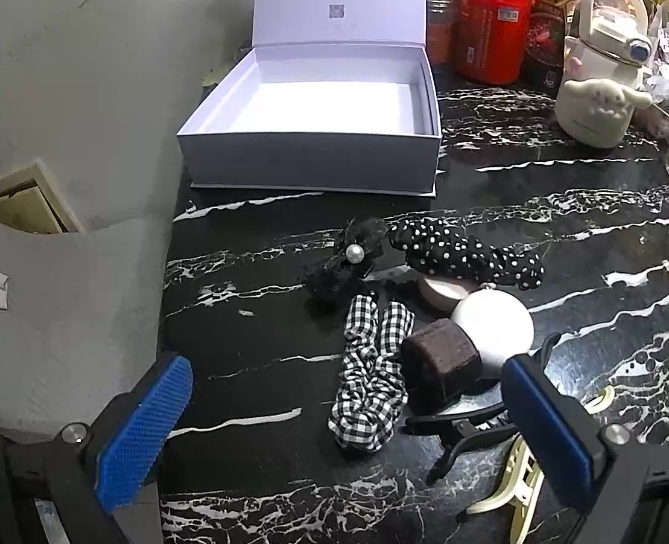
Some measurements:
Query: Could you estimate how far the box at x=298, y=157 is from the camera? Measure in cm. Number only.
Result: 29.0
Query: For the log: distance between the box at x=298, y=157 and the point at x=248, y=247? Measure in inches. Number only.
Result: 3.3
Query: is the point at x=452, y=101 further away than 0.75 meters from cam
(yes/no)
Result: no
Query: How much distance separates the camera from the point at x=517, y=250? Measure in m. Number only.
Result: 0.263
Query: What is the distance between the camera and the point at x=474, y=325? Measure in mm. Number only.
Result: 188
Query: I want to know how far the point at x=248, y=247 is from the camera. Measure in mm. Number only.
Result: 281
